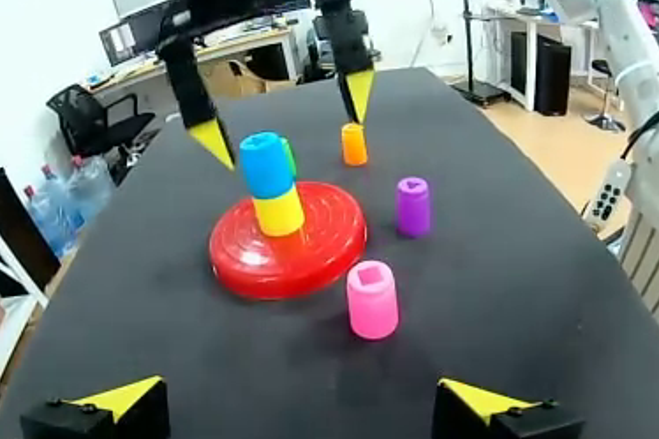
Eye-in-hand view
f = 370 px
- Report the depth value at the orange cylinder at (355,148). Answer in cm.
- 49.8 cm.
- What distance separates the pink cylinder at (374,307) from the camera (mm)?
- 272 mm.
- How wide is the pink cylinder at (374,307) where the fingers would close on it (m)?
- 0.036 m.
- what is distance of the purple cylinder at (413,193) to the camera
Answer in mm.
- 348 mm.
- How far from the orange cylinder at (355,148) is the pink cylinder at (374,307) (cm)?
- 29.1 cm.
